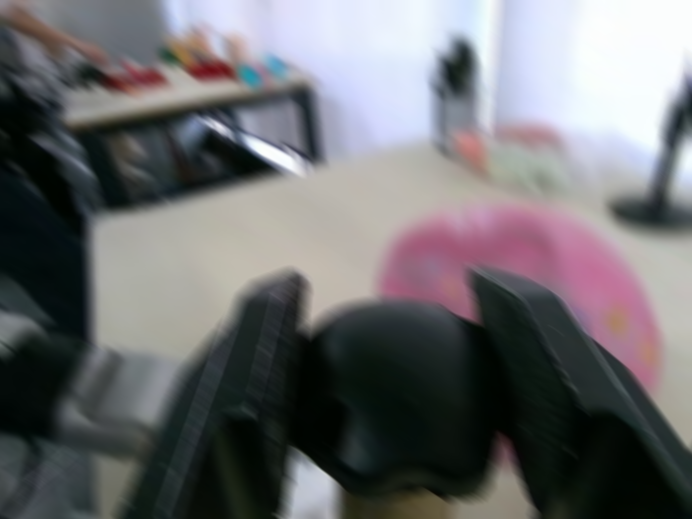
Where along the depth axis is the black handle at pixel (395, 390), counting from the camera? 69 millimetres.
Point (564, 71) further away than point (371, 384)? Yes.
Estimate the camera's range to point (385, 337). 75 millimetres.
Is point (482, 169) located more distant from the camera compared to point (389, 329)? Yes.
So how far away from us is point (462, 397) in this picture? 69 millimetres.
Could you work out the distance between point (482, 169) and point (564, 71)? 259 millimetres.
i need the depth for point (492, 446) 69 millimetres.
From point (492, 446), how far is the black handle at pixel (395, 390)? 19 millimetres.
